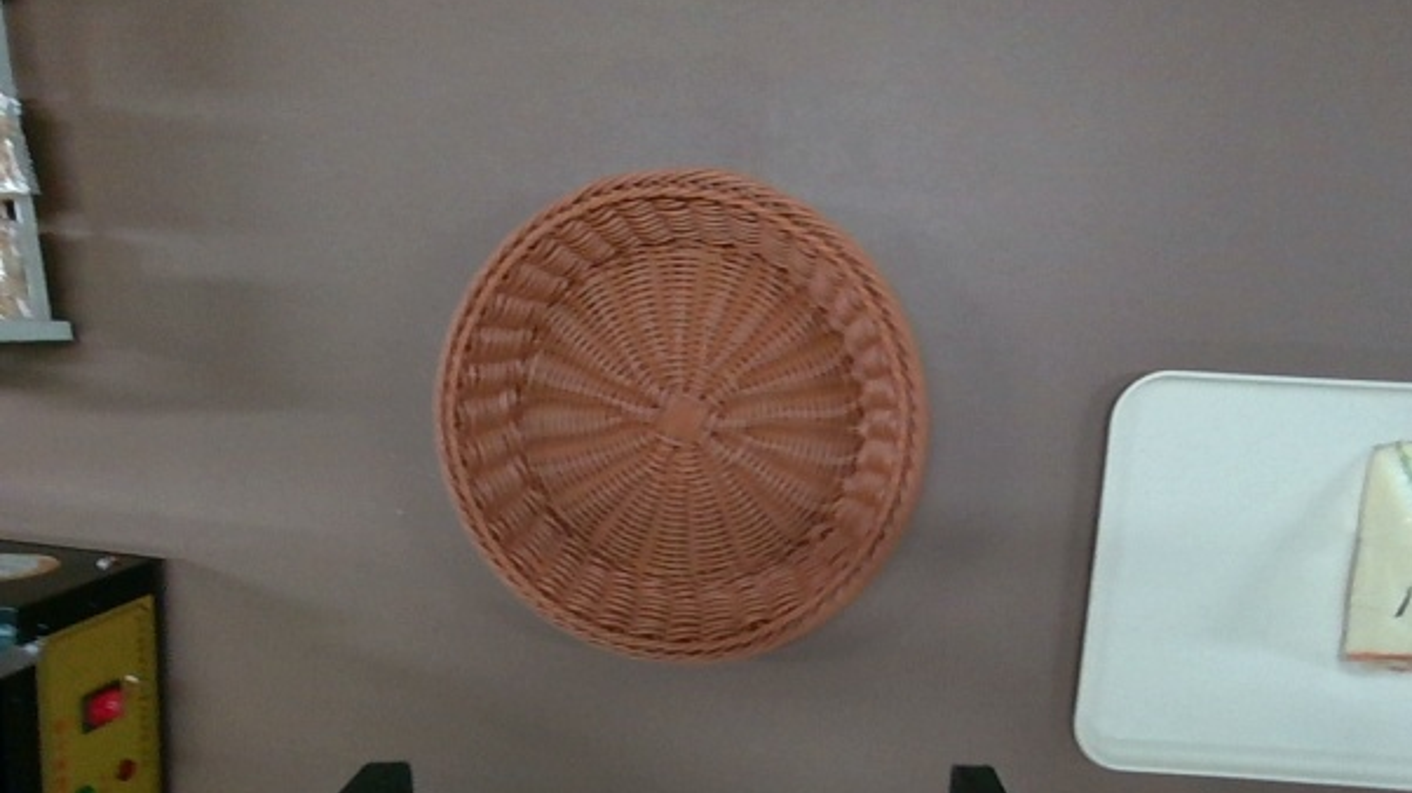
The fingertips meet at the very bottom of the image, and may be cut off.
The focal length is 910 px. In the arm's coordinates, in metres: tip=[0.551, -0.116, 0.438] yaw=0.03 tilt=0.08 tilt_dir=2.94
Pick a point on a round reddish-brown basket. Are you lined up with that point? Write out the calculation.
Round reddish-brown basket: pixel (686, 409)
Going straight down, the gripper lands at: (786, 470)
Gap right in the picture ≈ -0.064 m
Gap up in the picture ≈ 0.039 m
Picture right, in the arm's axes = (cos(yaw), sin(yaw)) = (cos(0.03), sin(0.03)) = (1.000, 0.030)
Picture up, in the arm's axes = (-sin(yaw), cos(yaw)) = (-0.030, 1.000)
Move = gap right * picture right + gap up * picture up = -0.064 * (1.000, 0.030) + 0.039 * (-0.030, 1.000) = (-0.065, 0.037) m
Target = tip + move = (0.551, -0.116) + (-0.065, 0.037) = (0.486, -0.079) m
Length of the move = sqrt((-0.065)^2 + 0.037^2) = 0.075 m
Lined up (within 0.02 m)? 0.075 >= 0.02, so no
